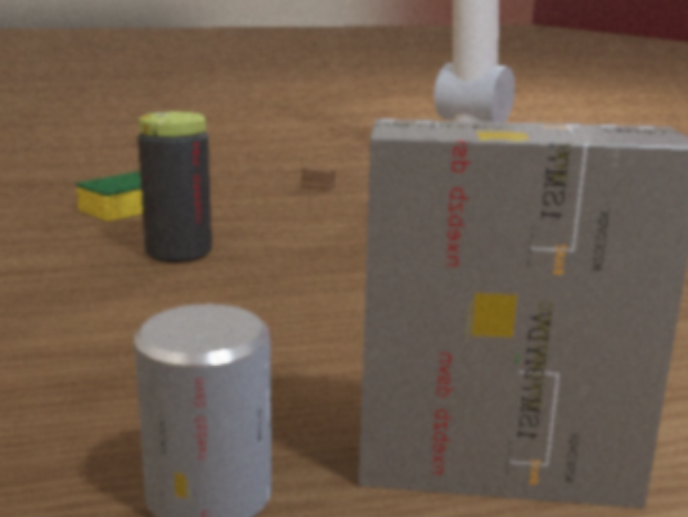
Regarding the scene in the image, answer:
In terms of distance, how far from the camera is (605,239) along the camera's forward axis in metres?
0.424

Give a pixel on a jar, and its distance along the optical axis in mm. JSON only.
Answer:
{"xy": [175, 186], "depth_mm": 822}

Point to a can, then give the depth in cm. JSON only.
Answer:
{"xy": [205, 415], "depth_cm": 41.3}

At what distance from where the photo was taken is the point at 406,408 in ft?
1.528

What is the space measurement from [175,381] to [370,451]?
0.442ft

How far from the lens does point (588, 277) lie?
1.414ft

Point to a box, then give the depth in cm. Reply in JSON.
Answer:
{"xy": [522, 305], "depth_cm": 43.9}

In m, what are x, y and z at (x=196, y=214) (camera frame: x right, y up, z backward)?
(-0.157, 0.047, -0.842)

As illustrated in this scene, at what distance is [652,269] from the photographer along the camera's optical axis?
0.427 m

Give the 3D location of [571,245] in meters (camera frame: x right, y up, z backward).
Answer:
(0.119, 0.007, -0.426)

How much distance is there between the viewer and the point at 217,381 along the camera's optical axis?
40.8 cm

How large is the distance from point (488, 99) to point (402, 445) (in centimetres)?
81.0

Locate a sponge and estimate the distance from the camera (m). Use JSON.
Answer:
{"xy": [110, 196], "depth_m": 0.985}

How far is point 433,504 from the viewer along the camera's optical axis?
47.2 centimetres

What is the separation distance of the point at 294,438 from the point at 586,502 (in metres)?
0.186

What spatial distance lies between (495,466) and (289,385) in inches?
7.34

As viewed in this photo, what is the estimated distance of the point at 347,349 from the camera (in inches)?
26.21

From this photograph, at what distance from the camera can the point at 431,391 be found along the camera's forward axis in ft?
1.512
